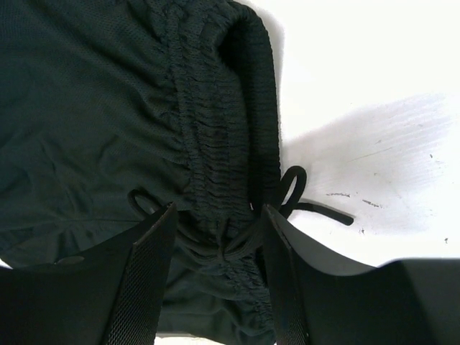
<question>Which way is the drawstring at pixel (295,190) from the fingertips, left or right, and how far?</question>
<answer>51 mm right, roughly.</answer>
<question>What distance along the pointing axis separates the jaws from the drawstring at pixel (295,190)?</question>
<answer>Around 36 mm forward.</answer>
